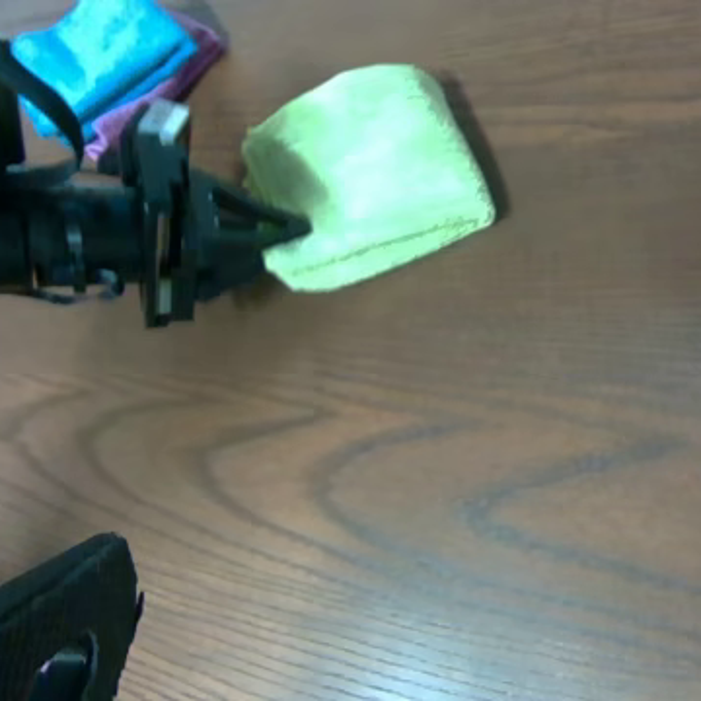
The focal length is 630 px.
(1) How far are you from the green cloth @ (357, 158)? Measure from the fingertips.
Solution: The fingertips are 33.4 cm from the green cloth @ (357, 158).
